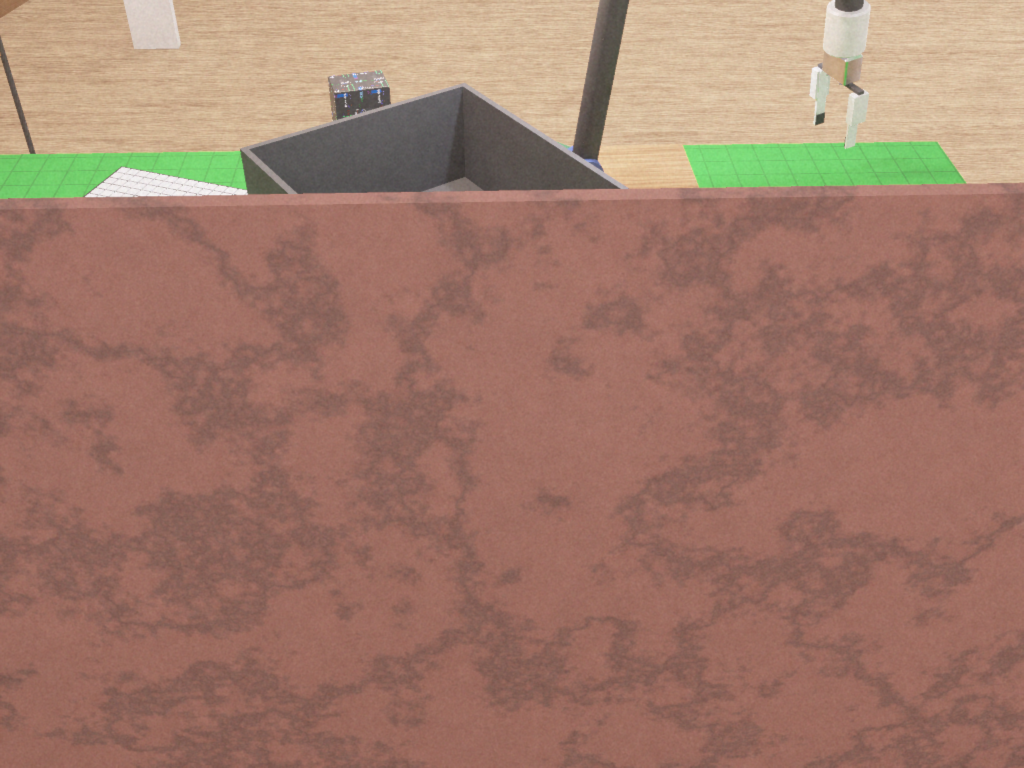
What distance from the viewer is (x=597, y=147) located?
1722 millimetres

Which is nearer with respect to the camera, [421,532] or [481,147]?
[421,532]

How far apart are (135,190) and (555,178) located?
0.715 m

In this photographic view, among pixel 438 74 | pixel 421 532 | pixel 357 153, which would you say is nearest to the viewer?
pixel 421 532

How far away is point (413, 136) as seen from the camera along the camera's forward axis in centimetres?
180.7

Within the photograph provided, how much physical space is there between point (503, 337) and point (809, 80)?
2.875 metres

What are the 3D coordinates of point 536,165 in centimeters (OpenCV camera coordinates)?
(3.8, -33.9, 171.6)

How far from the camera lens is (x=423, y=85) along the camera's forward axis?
3.607 m

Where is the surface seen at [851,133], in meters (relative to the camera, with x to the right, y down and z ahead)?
(0.547, -0.404, 1.782)

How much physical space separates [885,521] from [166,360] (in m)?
0.844

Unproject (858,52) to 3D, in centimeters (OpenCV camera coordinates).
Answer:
(53.2, -50.9, 169.9)

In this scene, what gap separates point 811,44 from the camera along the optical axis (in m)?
3.877

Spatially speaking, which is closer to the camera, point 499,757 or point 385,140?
point 499,757

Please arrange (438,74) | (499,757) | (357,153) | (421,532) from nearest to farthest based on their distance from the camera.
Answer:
(421,532) < (499,757) < (357,153) < (438,74)

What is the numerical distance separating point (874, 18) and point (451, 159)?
2.783m

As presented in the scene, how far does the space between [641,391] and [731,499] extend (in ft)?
0.675

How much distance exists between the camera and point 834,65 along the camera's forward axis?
173.5cm

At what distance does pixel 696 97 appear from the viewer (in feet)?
11.640

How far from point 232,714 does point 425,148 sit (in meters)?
0.933

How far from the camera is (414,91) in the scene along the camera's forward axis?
3.572m

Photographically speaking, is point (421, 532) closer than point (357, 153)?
Yes

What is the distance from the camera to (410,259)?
106.0 cm

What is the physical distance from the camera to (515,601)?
4.568ft
